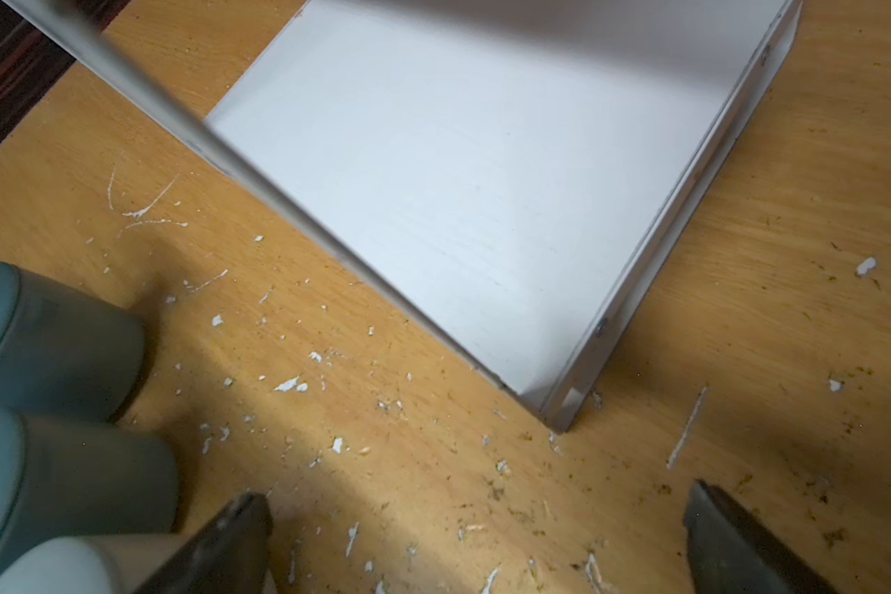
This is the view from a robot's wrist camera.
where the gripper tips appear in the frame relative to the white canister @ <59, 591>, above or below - Above.
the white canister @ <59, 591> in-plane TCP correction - 12 cm to the left / 6 cm down.
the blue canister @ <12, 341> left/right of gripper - Left.
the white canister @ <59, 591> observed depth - 14 cm.
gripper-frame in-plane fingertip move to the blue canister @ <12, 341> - 23 cm to the left / 5 cm down.
